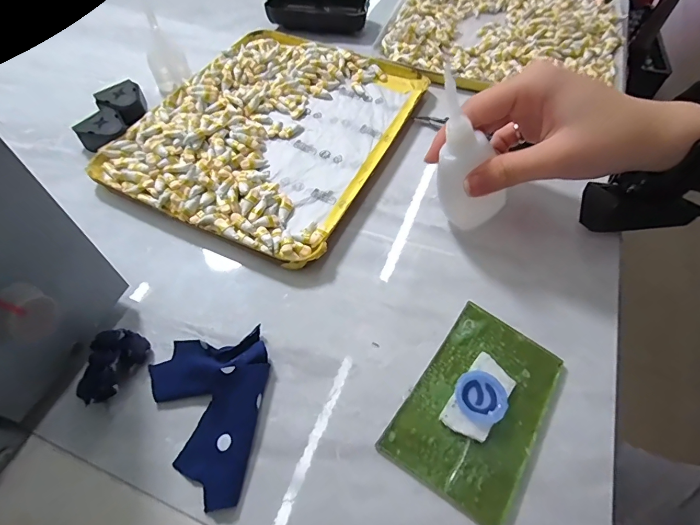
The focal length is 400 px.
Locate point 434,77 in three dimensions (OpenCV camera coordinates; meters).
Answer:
(0.081, -0.178, 0.380)

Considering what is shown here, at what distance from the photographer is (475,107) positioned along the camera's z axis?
0.240m

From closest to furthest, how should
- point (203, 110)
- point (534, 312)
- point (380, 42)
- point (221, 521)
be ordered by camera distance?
point (221, 521), point (534, 312), point (203, 110), point (380, 42)

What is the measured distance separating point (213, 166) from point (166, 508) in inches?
8.82

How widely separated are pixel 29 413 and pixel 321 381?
0.511 ft

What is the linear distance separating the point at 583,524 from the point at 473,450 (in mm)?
58

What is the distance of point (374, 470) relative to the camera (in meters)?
0.204

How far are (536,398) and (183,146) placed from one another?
30.1 centimetres

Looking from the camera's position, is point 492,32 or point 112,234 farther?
point 492,32

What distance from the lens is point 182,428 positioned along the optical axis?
214mm

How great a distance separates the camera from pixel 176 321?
248mm

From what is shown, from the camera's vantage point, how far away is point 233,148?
324mm

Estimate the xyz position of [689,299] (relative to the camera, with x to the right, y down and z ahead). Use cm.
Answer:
(89.6, 9.9, 104.4)

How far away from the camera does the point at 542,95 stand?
0.224m

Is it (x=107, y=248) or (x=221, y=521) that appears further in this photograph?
(x=107, y=248)

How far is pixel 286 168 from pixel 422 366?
7.45 inches

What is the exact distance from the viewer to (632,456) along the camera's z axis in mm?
387

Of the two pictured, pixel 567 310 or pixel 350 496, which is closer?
pixel 350 496

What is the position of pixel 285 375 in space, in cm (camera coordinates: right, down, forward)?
(-3.8, 6.5, 23.0)

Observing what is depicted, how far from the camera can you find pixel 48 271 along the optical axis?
7.45 inches

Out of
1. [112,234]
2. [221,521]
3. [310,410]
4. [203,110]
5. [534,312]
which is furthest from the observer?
[203,110]

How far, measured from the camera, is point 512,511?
0.192 m

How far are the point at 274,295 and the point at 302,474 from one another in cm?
10.6
